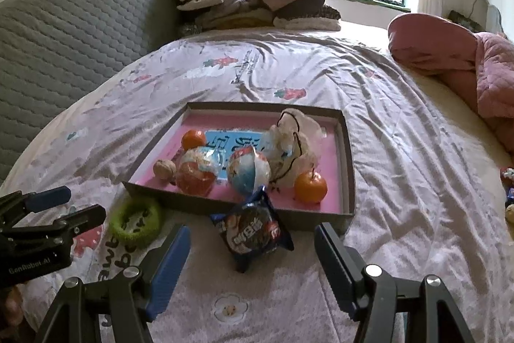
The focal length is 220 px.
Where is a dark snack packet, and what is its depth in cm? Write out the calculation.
Position in the image: (253, 229)
Edge pixels: (226, 244), (278, 217)
Size in pixels = sqrt((278 - 226)^2 + (244 - 217)^2) = 59 px
Actual size: about 5.7 cm
Distance from the camera = focal length * actual size / size in pixels = 220 * 5.7 / 59 = 21.3 cm
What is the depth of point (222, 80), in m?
0.54
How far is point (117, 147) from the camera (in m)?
0.38
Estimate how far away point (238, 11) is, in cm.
107.7
